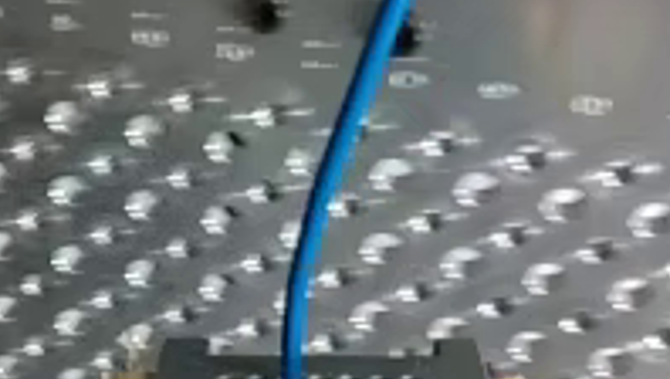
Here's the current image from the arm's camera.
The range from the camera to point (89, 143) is 250 millimetres.
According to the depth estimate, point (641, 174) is 231 millimetres from the camera.
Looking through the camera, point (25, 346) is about 281 millimetres away.
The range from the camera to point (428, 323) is 257 millimetres.
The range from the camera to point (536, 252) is 243 millimetres.
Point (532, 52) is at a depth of 224 millimetres.
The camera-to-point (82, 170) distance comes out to 254 millimetres.
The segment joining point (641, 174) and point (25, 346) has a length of 170 millimetres.
